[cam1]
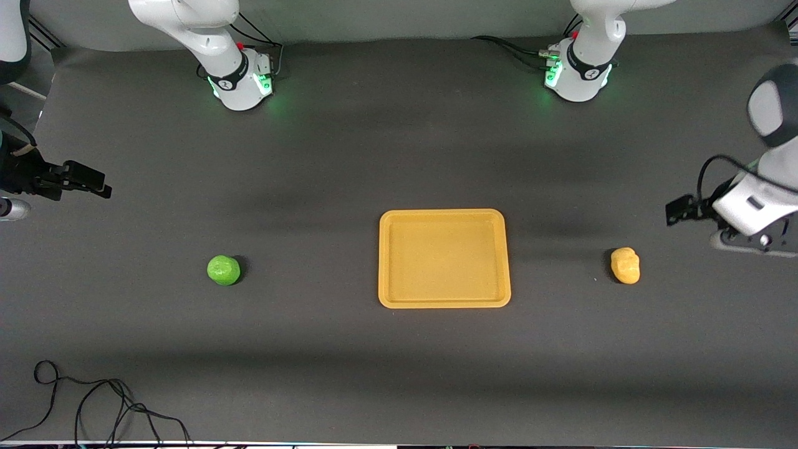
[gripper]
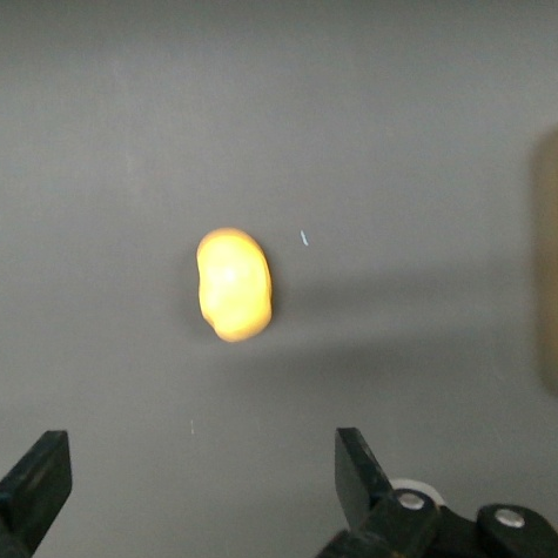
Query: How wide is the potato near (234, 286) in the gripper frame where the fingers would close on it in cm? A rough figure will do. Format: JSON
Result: {"answer_cm": 6}
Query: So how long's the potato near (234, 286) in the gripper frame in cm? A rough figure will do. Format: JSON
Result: {"answer_cm": 10}
